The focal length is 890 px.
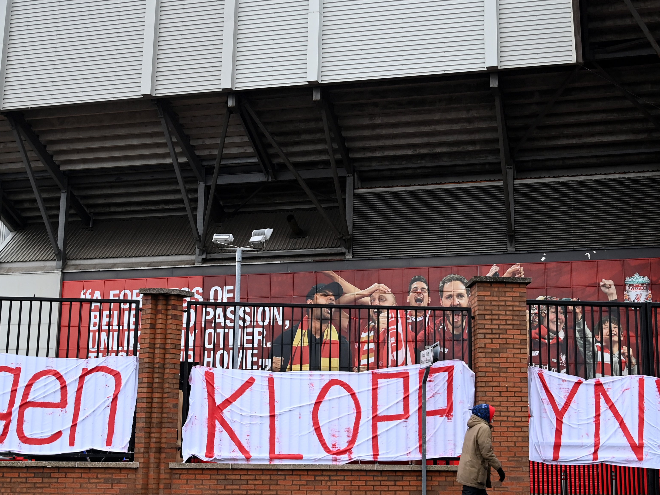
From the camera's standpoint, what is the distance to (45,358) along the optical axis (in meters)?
12.4

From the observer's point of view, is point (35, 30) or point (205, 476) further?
point (35, 30)

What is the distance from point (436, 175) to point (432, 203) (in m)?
0.99

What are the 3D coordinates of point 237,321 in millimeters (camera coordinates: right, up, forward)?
(-1316, -1060, 12702)

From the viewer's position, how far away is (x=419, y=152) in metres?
26.8

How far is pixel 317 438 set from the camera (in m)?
12.2

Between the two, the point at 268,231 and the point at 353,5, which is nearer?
the point at 268,231

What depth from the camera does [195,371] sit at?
12.3 meters

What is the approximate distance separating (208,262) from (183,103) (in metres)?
5.20

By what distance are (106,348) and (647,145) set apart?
18.3m

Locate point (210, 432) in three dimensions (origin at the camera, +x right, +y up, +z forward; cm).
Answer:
(-163, -253, 1211)

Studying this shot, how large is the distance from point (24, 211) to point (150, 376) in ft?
70.9

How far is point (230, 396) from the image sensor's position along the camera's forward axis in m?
12.3

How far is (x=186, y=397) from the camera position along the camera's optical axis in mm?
12288

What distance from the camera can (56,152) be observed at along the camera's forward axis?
94.4ft

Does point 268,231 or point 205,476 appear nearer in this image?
point 205,476

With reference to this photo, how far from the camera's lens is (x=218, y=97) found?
83.8 feet

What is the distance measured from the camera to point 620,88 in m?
23.2

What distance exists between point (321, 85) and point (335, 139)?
239 cm

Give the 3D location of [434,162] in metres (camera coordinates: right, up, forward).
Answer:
(3.18, 2.58, 27.03)

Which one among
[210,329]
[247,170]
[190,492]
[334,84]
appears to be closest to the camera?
[190,492]

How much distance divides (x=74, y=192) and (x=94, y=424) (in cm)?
1941

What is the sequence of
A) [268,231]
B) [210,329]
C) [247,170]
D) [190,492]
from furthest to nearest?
[247,170]
[268,231]
[210,329]
[190,492]
